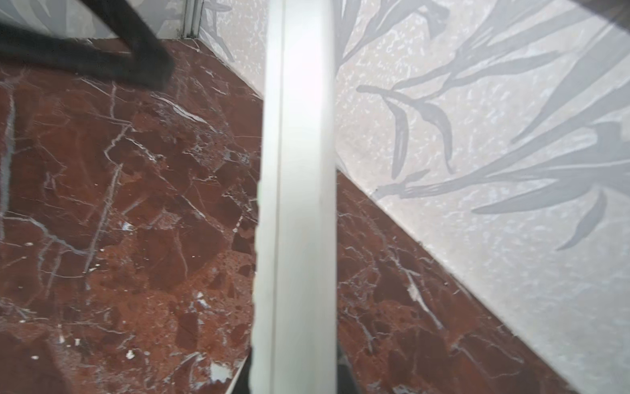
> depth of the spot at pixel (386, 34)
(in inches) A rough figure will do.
Roughly 18 inches.
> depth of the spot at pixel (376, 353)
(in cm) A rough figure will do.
Roughly 33 centimeters from the viewpoint.
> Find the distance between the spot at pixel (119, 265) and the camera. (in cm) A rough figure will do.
The camera is 26 centimeters from the spot at pixel (119, 265).
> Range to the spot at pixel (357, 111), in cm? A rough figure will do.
Estimated at 52 centimeters.
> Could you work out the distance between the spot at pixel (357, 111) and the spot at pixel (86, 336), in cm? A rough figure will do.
Approximately 49 centimeters.
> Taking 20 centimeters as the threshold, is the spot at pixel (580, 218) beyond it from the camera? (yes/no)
Yes
